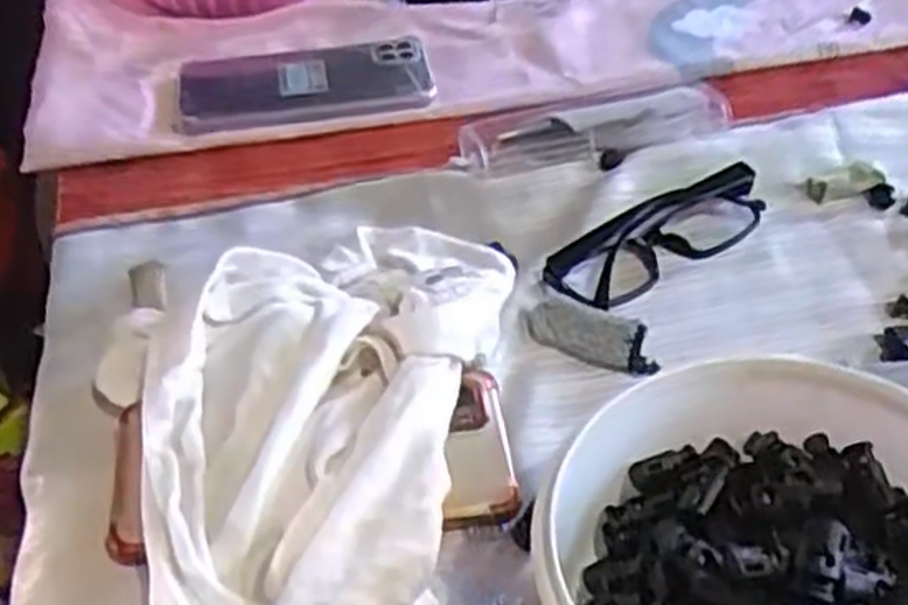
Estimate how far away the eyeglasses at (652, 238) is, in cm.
53.0
